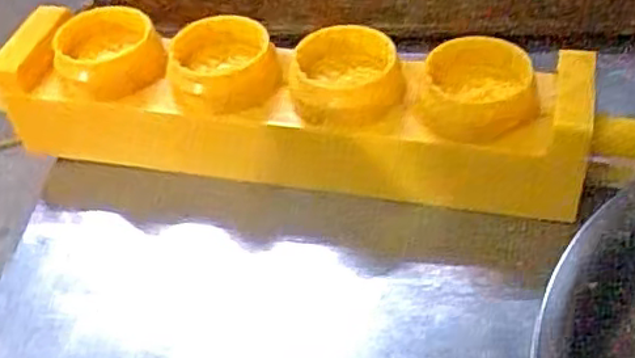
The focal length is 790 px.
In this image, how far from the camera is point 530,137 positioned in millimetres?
520

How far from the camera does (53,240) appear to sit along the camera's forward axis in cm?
59.1

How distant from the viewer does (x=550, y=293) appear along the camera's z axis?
43.9 centimetres

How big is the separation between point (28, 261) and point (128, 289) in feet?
0.265

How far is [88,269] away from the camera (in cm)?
57.6

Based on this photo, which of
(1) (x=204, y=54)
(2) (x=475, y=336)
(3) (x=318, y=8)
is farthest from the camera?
(3) (x=318, y=8)

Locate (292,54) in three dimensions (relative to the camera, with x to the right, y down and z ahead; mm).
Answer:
(-19, -94, 595)

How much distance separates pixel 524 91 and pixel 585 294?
0.471 feet

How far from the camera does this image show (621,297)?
443 mm

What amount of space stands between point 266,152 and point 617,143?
0.822 feet

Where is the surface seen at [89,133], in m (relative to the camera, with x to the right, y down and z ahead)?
(-0.180, -0.036, 0.630)

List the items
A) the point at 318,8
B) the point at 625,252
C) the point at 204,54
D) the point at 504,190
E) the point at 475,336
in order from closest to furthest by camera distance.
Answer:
1. the point at 625,252
2. the point at 475,336
3. the point at 504,190
4. the point at 204,54
5. the point at 318,8

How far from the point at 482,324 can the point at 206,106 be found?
24.6 centimetres

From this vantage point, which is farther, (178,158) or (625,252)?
(178,158)

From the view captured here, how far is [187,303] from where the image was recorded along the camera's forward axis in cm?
54.6

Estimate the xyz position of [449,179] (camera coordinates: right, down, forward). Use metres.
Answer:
(0.093, 0.000, 0.554)

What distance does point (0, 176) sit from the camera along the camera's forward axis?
74.55 inches

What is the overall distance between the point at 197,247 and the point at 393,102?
177 mm

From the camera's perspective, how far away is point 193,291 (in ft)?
1.815

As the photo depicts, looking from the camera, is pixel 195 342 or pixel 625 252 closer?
pixel 625 252

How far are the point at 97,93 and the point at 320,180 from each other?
184mm

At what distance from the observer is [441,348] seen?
1.606ft

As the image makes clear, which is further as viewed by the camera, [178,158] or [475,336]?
[178,158]
